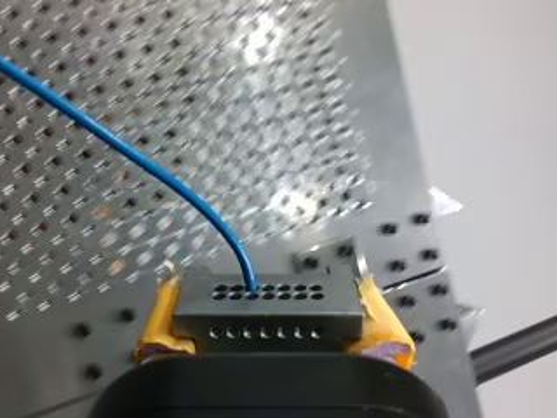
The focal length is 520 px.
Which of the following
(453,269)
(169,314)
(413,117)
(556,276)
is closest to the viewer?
(169,314)

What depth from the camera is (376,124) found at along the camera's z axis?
1.374 feet

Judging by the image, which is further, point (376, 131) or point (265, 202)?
point (376, 131)

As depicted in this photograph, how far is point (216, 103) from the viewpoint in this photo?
1.255ft

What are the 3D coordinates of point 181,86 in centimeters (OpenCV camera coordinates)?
(-6.9, -8.8, 37.5)

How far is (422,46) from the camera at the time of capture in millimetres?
444

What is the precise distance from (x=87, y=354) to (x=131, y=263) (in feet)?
0.224

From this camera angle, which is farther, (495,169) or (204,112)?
(495,169)

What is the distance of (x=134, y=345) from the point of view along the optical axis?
0.364 m

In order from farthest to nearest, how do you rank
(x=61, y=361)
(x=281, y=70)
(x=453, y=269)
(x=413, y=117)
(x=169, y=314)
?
(x=453, y=269) → (x=413, y=117) → (x=281, y=70) → (x=61, y=361) → (x=169, y=314)

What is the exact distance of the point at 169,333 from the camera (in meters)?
0.114

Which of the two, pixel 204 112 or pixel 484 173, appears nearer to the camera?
pixel 204 112

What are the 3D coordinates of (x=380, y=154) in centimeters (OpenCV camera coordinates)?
(8.1, -4.3, 42.0)

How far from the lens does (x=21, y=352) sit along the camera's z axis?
0.344m

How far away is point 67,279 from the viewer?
35.2 centimetres

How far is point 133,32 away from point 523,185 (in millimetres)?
350

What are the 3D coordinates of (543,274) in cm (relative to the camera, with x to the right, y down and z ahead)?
(24.2, 6.0, 48.7)

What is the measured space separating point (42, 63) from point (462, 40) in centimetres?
33.3

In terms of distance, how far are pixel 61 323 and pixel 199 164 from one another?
5.70 inches

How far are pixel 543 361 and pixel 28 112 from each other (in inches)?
19.10

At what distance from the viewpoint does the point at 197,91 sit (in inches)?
14.89

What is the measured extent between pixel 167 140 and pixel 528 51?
0.327m

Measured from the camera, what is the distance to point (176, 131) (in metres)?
0.374
